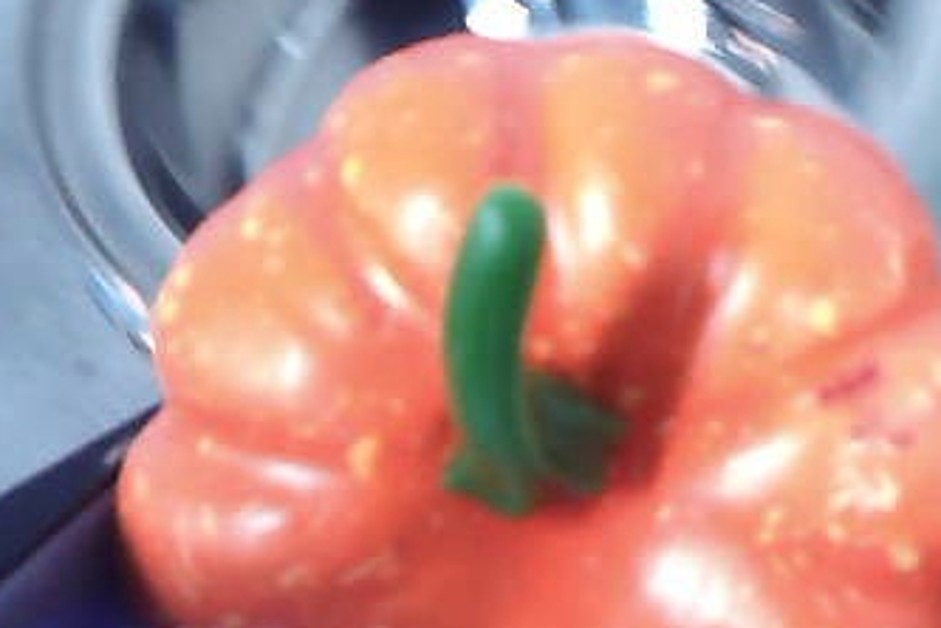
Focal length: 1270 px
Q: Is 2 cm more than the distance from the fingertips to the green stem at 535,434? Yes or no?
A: no
